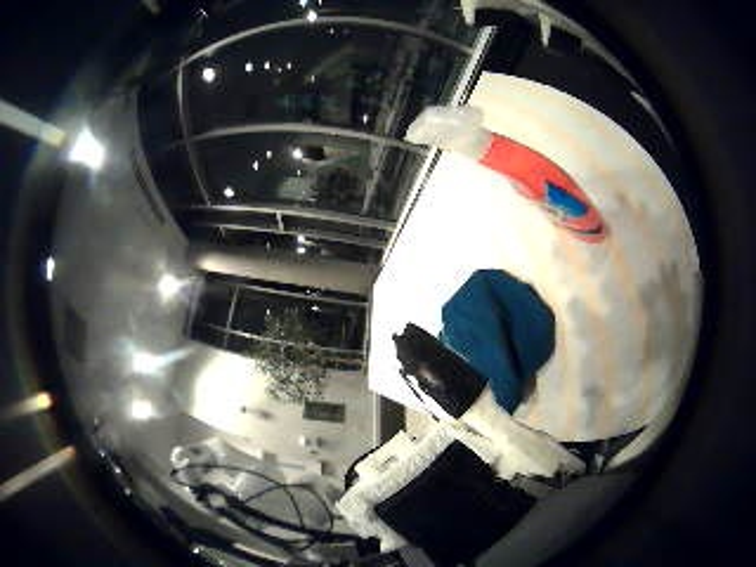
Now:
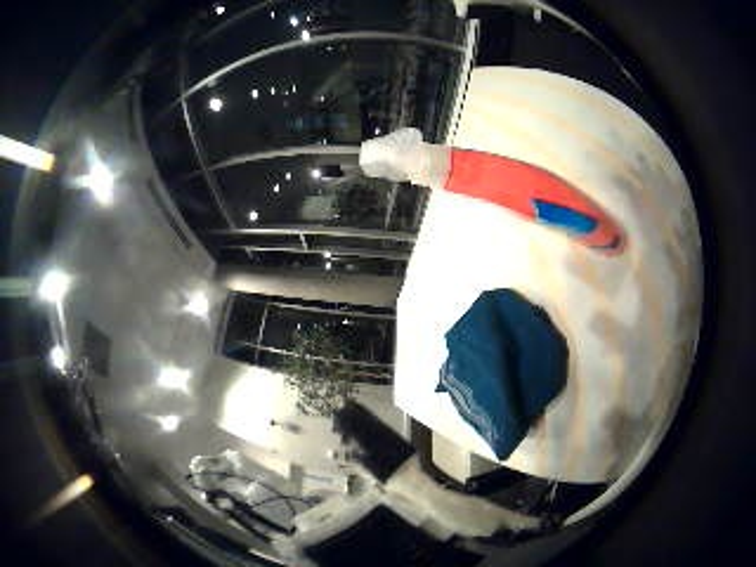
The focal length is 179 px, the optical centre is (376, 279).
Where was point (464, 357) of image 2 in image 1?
[461, 327]
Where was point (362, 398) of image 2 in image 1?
[334, 383]
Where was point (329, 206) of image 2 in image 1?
[308, 189]
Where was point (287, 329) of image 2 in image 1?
[256, 313]
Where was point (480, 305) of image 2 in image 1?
[475, 282]
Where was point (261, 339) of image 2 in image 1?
[230, 322]
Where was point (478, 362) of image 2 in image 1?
[475, 330]
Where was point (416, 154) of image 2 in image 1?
[468, 129]
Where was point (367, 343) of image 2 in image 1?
[338, 329]
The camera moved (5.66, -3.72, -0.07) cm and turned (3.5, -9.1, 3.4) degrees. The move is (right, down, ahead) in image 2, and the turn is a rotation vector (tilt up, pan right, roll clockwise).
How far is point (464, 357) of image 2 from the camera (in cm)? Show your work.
Match in image 1: (461, 327)
Lens distortion: too large to triangulate
Estimated depth ≈ 27.2 cm
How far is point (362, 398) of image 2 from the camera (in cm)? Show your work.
Match in image 1: (334, 383)
Lens distortion: too large to triangulate
Estimated depth ≈ 299.3 cm
